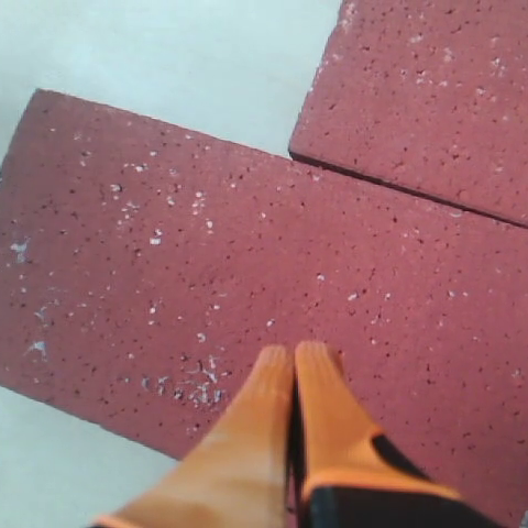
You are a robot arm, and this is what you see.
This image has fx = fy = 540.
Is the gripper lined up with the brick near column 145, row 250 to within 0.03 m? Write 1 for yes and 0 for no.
0
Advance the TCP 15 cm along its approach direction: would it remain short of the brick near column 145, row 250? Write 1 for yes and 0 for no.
0
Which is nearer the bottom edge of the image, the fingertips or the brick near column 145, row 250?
the fingertips
